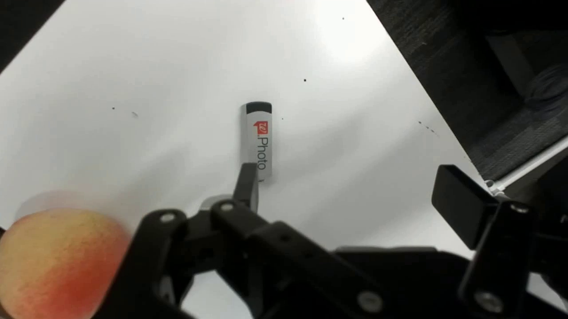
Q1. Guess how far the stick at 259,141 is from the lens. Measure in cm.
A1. From the lens, the stick at 259,141 is about 22.0 centimeters away.

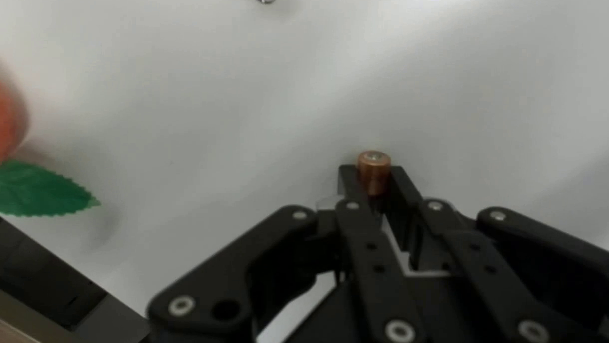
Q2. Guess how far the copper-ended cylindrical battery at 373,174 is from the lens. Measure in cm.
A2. From the lens, the copper-ended cylindrical battery at 373,174 is about 15.3 centimeters away.

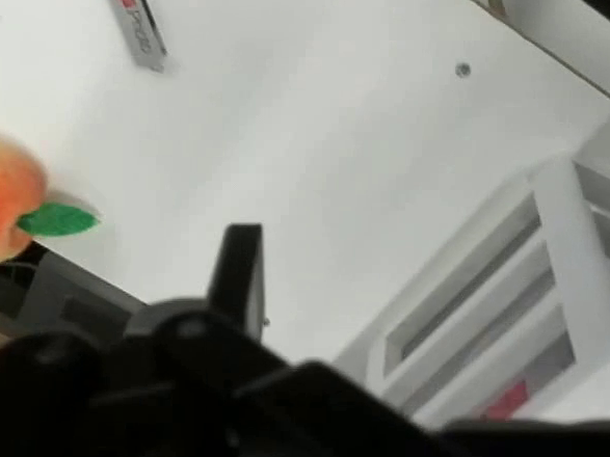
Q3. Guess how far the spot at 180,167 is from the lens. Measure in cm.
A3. From the lens, the spot at 180,167 is about 47.4 centimeters away.

